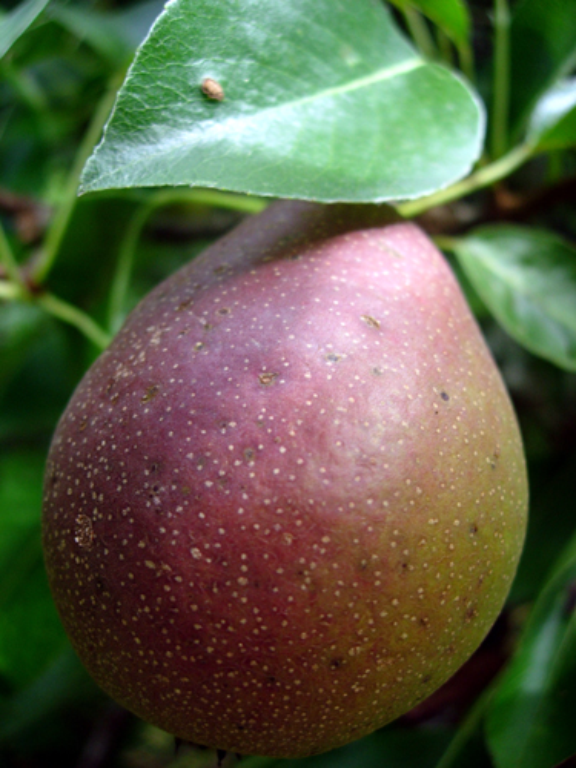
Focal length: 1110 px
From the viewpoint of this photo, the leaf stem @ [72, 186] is 0.21 metres away.
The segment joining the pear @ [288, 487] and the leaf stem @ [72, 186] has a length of 0.10 metres.
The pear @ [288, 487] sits 0.14 metres from the camera.
